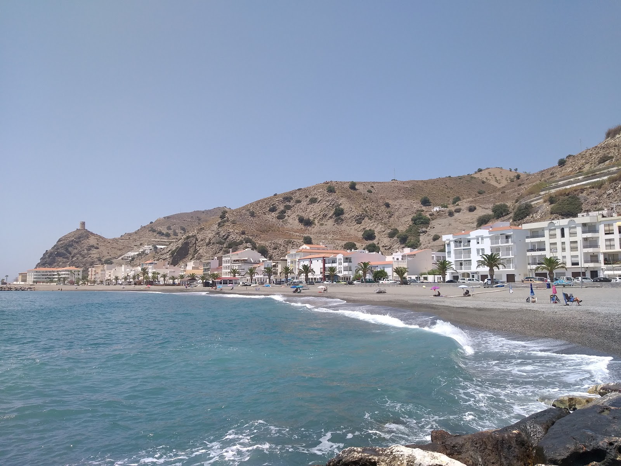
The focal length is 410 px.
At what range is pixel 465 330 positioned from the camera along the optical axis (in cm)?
2191

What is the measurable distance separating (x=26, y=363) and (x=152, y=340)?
7.17 m

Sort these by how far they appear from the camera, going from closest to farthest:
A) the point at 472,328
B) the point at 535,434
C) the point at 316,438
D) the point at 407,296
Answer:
the point at 535,434 < the point at 316,438 < the point at 472,328 < the point at 407,296

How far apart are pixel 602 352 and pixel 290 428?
11.9 m

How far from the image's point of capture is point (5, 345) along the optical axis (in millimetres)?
24203

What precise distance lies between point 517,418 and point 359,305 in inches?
1270

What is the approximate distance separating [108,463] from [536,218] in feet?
278

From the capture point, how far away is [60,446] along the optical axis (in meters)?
9.13

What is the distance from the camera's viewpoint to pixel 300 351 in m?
19.2

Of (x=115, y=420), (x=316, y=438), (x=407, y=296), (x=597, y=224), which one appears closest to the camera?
(x=316, y=438)

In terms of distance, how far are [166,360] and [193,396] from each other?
21.4 ft

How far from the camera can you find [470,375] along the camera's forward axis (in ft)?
43.8

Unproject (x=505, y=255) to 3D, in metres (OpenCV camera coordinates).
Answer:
(31.26, 3.63, 66.00)

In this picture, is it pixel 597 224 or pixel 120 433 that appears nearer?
pixel 120 433

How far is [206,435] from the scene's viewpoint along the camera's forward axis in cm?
953

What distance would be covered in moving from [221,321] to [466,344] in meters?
21.6

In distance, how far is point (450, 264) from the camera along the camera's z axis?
69.1 meters

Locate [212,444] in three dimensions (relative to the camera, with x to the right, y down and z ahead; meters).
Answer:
(-2.13, 4.61, 9.01)

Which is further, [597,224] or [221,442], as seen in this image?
[597,224]

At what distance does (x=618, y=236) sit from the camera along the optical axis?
5428 centimetres

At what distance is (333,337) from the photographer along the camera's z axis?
22.9 metres

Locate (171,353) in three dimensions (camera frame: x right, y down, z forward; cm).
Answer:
(-679, 586, 2012)

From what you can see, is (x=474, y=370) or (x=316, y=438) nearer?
(x=316, y=438)
